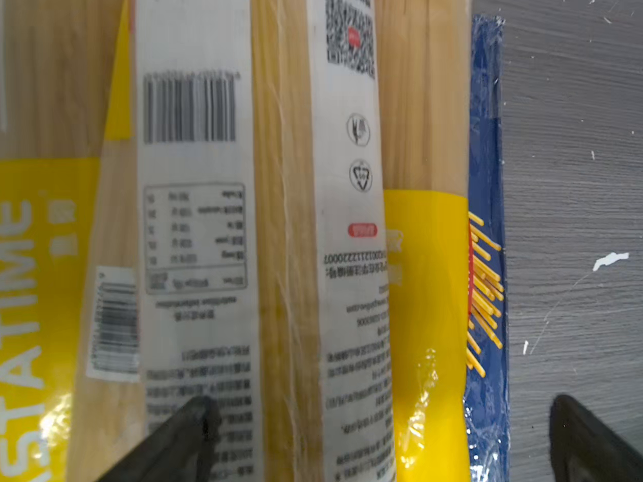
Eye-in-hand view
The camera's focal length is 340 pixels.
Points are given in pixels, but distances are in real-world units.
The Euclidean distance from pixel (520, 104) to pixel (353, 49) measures 16 centimetres.
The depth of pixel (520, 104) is 21 centimetres.
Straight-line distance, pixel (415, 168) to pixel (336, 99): 5 centimetres.
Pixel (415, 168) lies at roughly 13 centimetres from the camera.
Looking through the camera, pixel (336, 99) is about 10 centimetres away.
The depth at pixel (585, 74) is 22 centimetres.
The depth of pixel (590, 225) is 22 centimetres.
